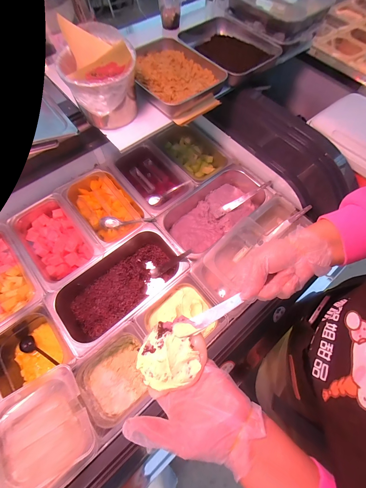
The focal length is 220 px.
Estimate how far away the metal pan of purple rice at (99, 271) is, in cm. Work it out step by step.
Edge pixels: (64, 333), (175, 245)
Real size ≈ 37.5 cm
Size in the image = √((175 − 64)² + (333 − 245)²) = 142 px
Distance from the camera = focal length × real size / size in the image = 220 × 37.5 / 142 = 58.1 cm
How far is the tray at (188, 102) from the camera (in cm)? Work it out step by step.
Edge pixels: (136, 49), (219, 104)
Real size ≈ 25.1 cm
Size in the image = √((219 − 136)² + (104 − 49)²) = 100 px
Distance from the camera = focal length × real size / size in the image = 220 × 25.1 / 100 = 55.2 cm
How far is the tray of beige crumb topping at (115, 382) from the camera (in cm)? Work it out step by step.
Edge pixels: (120, 329), (120, 427)
Real size ≈ 22.1 cm
Size in the image = 427 − 329 = 98 px
Distance from the camera = focal length × real size / size in the image = 220 × 22.1 / 98 = 49.6 cm
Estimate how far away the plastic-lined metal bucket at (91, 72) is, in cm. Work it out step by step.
Edge pixels: (100, 22), (100, 130)
Real size ≈ 23.1 cm
Size in the image = 130 − 22 = 108 px
Distance from the camera = focal length × real size / size in the image = 220 × 23.1 / 108 = 47.1 cm
